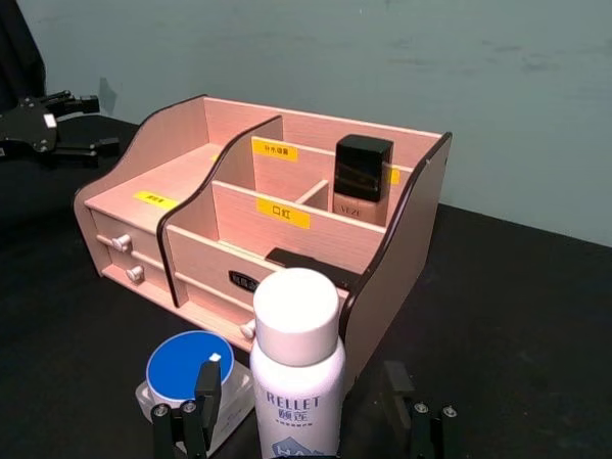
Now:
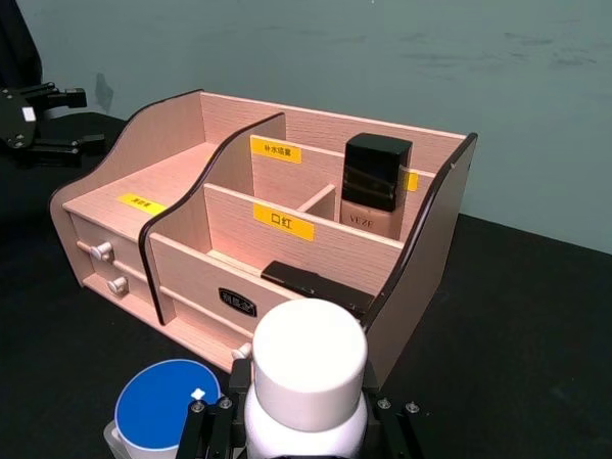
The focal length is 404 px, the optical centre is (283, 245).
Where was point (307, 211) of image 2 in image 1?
[303, 203]
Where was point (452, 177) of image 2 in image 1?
[428, 171]
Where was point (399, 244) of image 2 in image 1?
[383, 229]
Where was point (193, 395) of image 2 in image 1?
[211, 358]
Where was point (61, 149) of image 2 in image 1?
[81, 152]
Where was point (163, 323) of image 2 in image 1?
[178, 306]
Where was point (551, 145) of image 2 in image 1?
[523, 141]
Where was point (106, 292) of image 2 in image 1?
[124, 281]
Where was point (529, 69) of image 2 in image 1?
[502, 72]
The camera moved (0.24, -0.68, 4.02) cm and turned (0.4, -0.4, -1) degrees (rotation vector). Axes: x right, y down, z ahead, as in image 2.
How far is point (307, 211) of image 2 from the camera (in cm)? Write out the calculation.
Same point in image 1: (303, 203)
Lens distortion: small
Corrected for the turn = (303, 203) rotated by (-0.4, 0.4, 1) degrees = (307, 206)
Disparity in y = 206 − 211 = -5 px, too small to triangulate
Depth by eye ≈ 28.0 cm
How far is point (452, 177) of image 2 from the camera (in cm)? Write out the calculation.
Same point in image 1: (428, 171)
Lens distortion: small
Corrected for the turn = (428, 171) rotated by (-0.4, 0.4, 1) degrees = (432, 176)
Disparity in x = 432 − 452 = -20 px
Pixels from centre = 432 − 283 = 149 px
Depth = (focal length × move right − pixels from centre × move ahead) / disparity = (404 × 0.24 − 149 × 4.02) / (-20) = (96.96 − 598.98) / (-20) = -502.02 / (-20) = 25.1 cm
